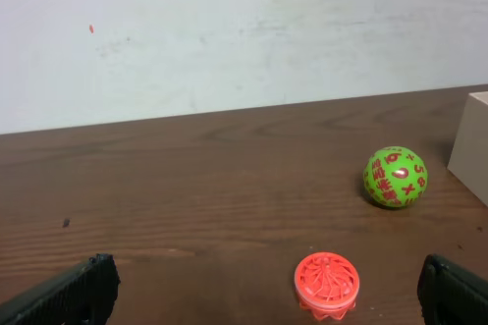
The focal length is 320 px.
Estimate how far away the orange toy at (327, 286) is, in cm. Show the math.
Actual span ≈ 5.0 cm
Endpoints: (296, 286), (358, 286)
Apparent span = 358 − 296 = 62 px
Depth = focal length × actual span ÷ apparent span = 320 × 5.0 ÷ 62 = 25.8 cm
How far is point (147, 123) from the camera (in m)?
0.59
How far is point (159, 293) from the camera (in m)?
0.28
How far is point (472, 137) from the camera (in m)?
0.35
